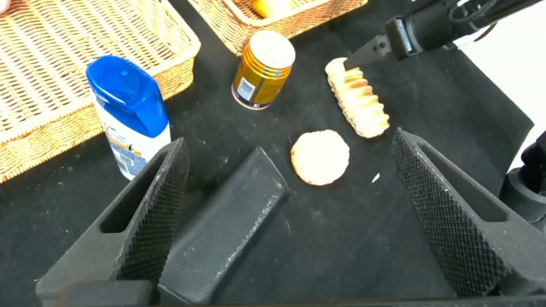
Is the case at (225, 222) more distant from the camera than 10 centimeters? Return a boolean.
True
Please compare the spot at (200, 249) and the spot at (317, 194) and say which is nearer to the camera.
spot at (200, 249)
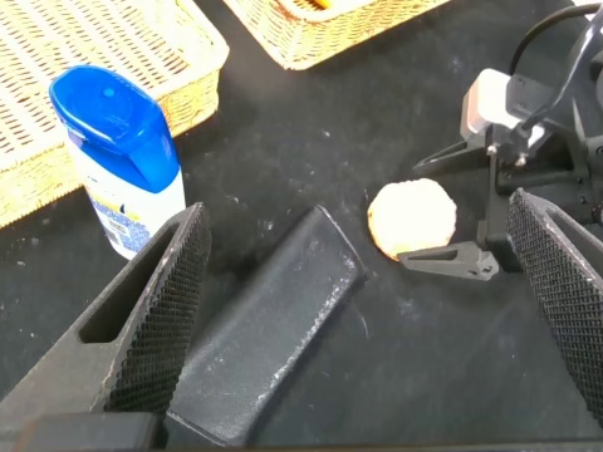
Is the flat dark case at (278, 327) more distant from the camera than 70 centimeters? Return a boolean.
False
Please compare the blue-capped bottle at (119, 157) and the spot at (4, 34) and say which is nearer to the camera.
blue-capped bottle at (119, 157)
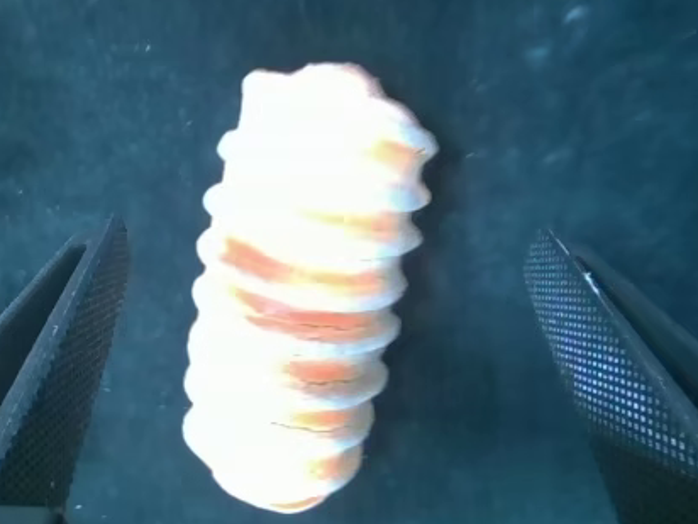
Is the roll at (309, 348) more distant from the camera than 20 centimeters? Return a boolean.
False
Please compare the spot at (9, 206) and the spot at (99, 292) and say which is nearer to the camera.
spot at (99, 292)
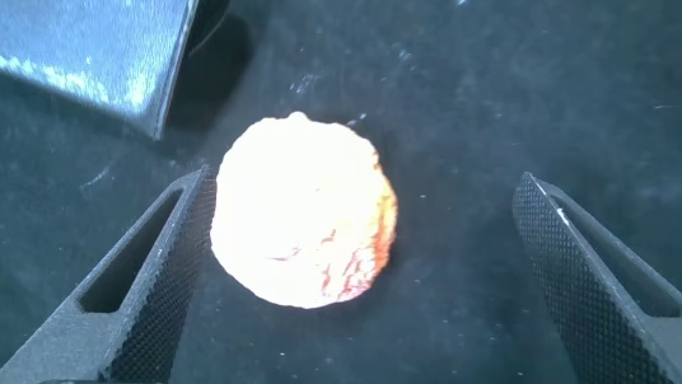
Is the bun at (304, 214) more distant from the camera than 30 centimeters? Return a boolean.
False
